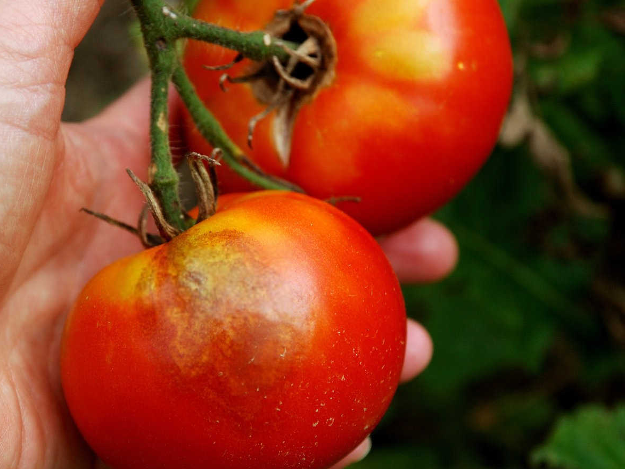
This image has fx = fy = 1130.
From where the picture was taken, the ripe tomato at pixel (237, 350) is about 25 cm away.
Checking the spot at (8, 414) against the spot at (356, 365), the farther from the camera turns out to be the spot at (8, 414).
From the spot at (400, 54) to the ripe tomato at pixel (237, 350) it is 9 cm.
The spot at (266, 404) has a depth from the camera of 25 cm.
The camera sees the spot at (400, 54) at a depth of 28 cm.
